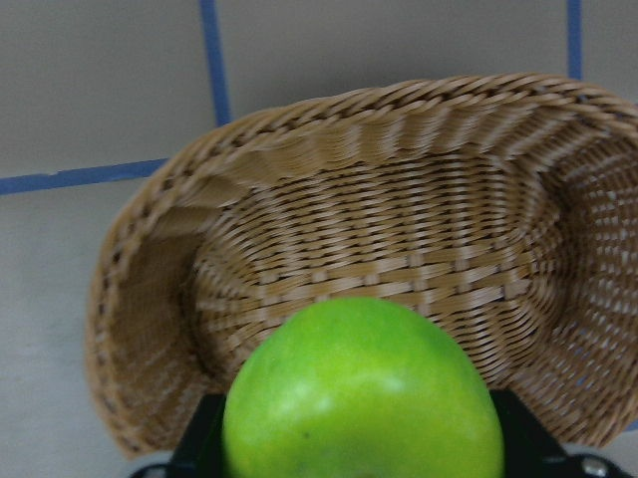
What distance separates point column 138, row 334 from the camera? ~25.6 centimeters.
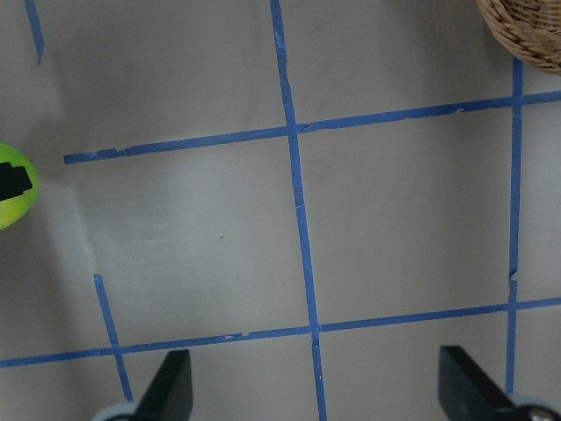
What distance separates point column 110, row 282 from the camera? ~48.0 centimeters.
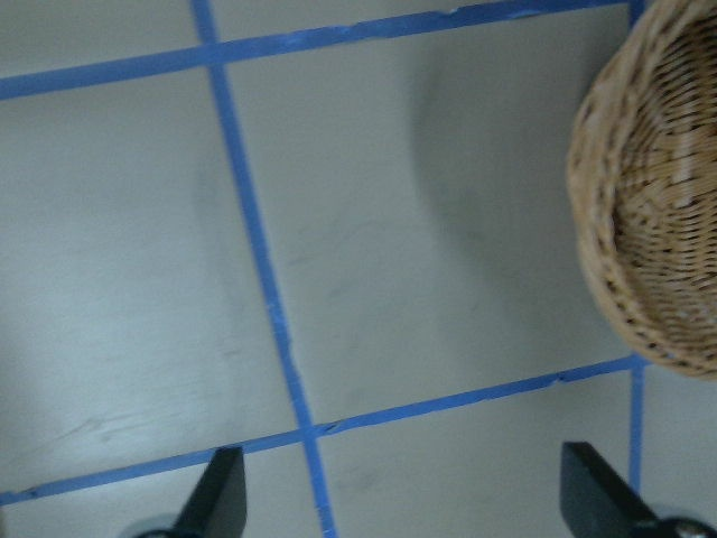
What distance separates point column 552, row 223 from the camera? ~32.4 centimeters.
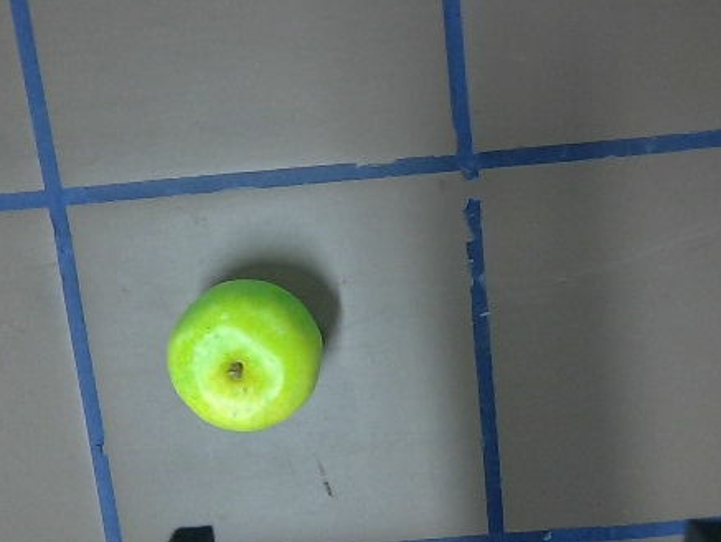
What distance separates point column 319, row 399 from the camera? ~46.8 centimeters.
